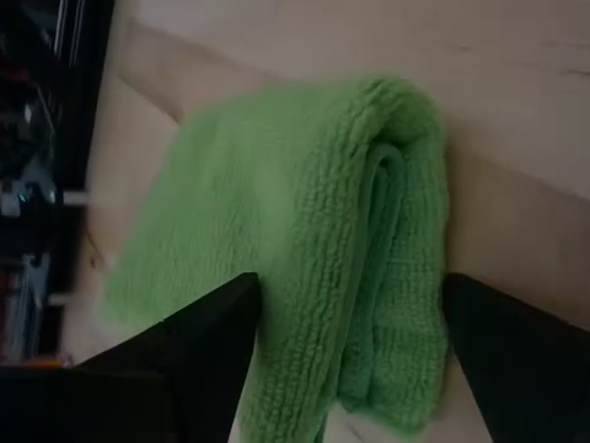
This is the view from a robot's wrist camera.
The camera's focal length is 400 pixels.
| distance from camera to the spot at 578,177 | 3.2 inches. |
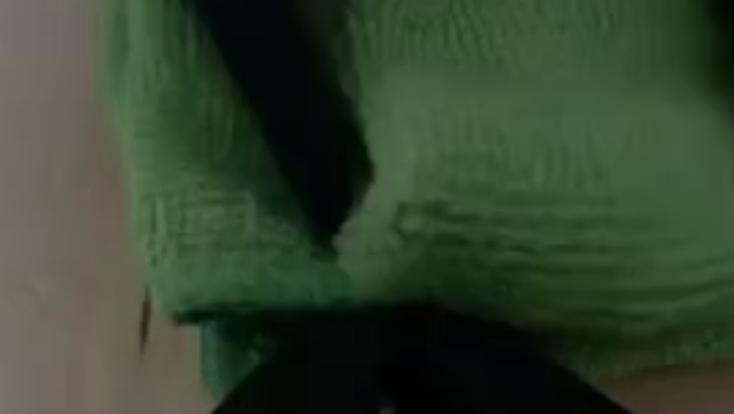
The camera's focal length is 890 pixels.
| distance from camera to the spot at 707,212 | 3.6 inches. |
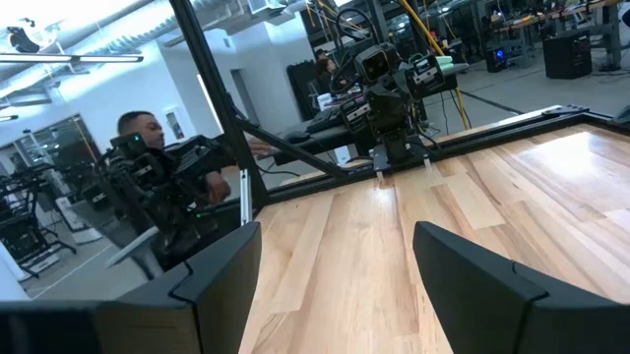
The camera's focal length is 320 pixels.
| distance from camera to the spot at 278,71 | 165.7 inches. |
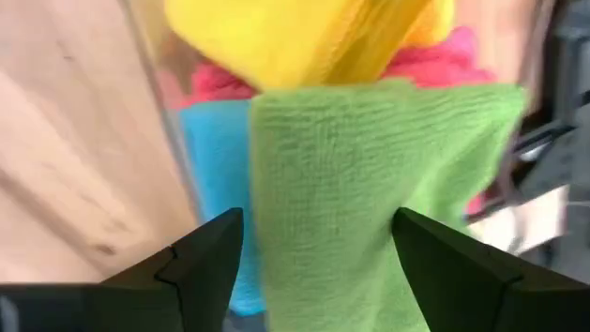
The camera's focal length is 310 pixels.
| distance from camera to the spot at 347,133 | 3.5 inches. |
